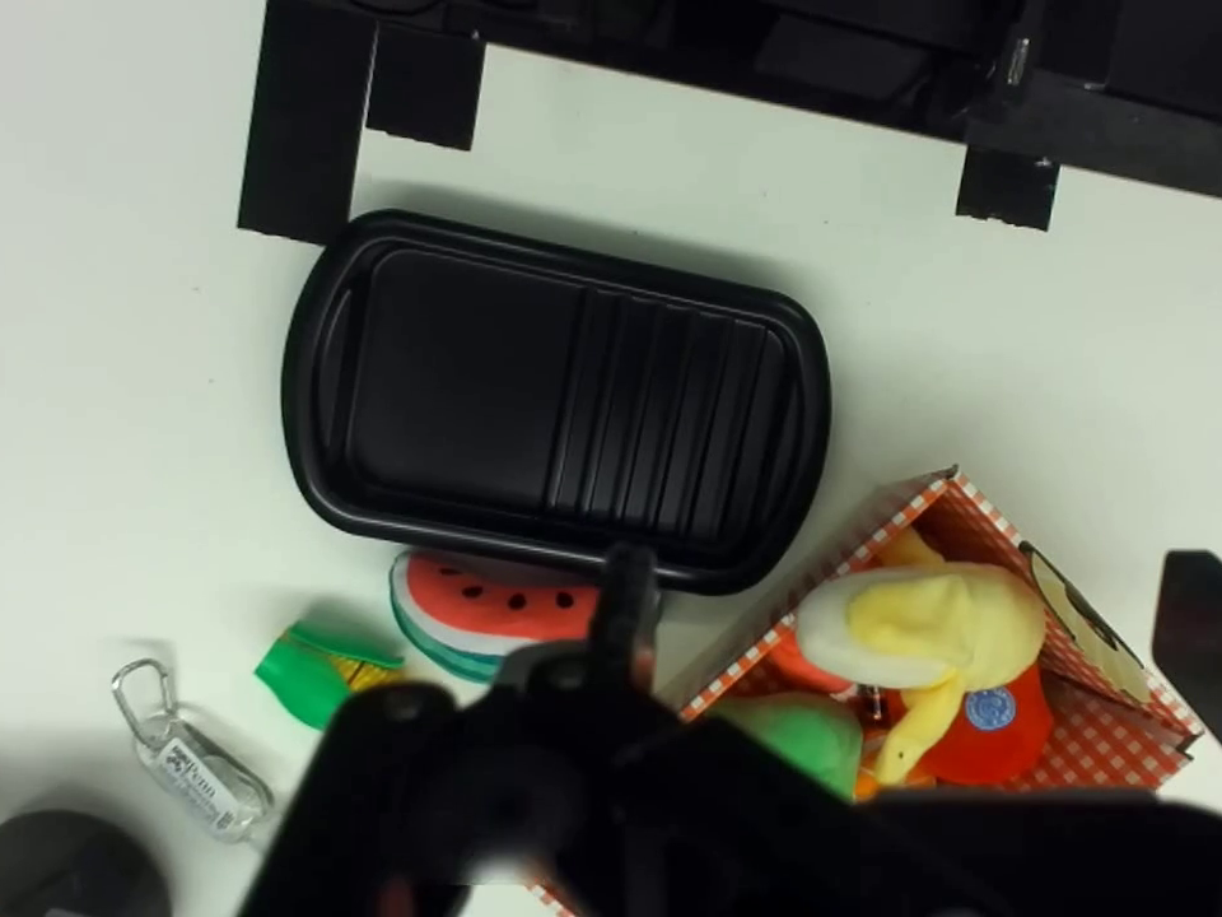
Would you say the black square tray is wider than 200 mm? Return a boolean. false
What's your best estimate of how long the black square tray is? 261 mm
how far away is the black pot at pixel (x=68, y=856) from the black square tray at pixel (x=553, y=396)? 317 mm
